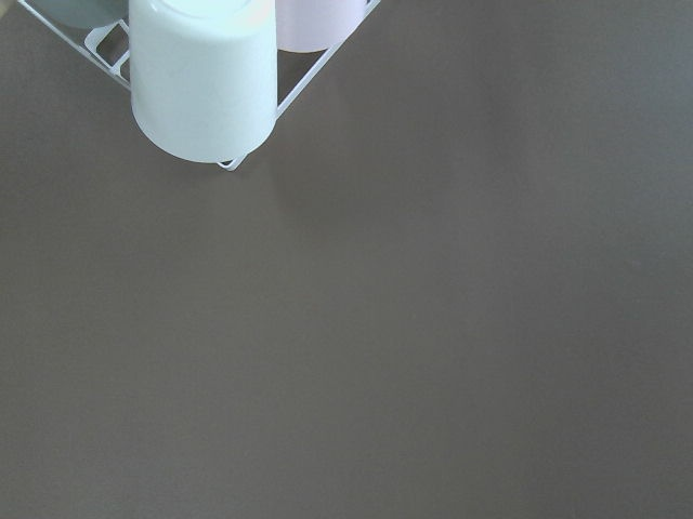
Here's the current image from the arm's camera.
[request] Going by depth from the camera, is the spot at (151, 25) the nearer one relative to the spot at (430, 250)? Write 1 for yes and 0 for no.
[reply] 1
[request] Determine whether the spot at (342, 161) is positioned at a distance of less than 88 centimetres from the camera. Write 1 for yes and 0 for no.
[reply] 1
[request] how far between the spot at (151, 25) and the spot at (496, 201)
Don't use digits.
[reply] twenty-five centimetres
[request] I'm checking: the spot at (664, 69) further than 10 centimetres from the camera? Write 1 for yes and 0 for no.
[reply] 1
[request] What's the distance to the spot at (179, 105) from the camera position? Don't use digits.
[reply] twenty-three centimetres
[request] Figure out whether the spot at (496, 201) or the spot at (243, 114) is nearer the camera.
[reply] the spot at (243, 114)
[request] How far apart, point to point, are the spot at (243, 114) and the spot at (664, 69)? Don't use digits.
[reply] thirty-one centimetres
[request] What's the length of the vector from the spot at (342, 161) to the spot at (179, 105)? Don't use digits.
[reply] fifteen centimetres
